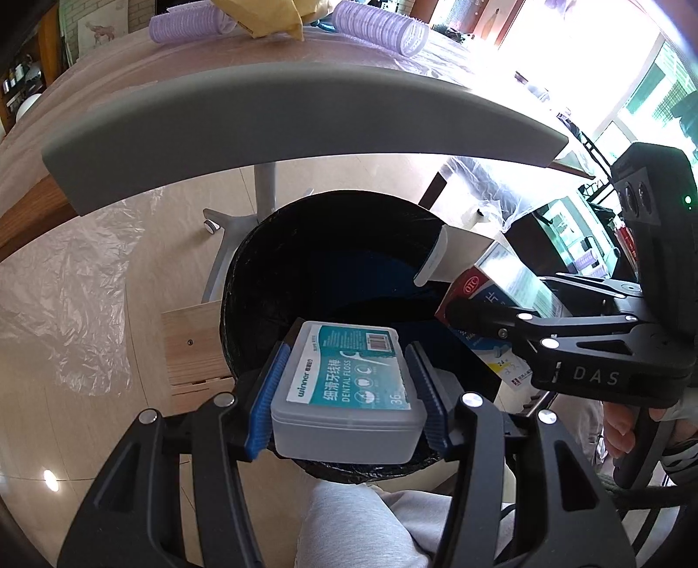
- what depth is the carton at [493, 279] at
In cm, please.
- I'd say 12.4cm.
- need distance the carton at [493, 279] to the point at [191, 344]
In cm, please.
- Somewhere around 36.4cm.
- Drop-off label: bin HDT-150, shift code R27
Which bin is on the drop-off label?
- The drop-off label says bin HDT-150.
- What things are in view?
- A dental floss box, a small carton, a lined black bin, a table, clear purplish plastic tubes, plastic sheeting and a second gripper are in view.
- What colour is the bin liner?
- Black
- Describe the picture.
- A gripper holds a plastic box over a black-lined bin beside a table, while another gripper on the right holds a small carton.
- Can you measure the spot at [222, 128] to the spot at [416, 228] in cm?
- Just about 20.5cm.
